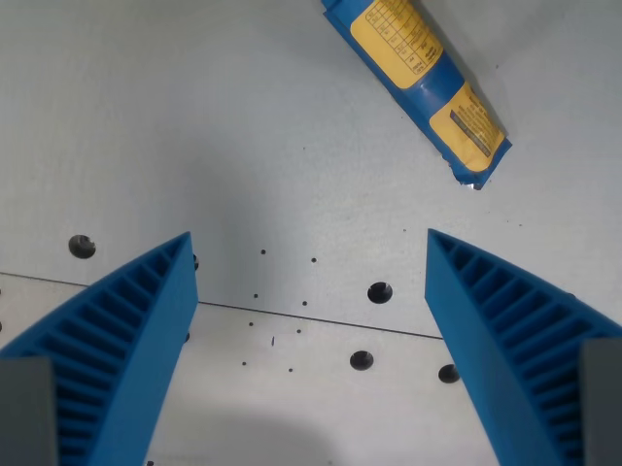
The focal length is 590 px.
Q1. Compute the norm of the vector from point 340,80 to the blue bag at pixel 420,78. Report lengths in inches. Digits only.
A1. 2

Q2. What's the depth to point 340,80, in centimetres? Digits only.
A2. 36

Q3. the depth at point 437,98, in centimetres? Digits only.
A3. 34

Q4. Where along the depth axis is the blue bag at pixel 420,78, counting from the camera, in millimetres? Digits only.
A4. 332

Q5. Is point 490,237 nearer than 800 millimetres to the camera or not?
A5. Yes.

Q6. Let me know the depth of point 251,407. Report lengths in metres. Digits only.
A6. 0.47

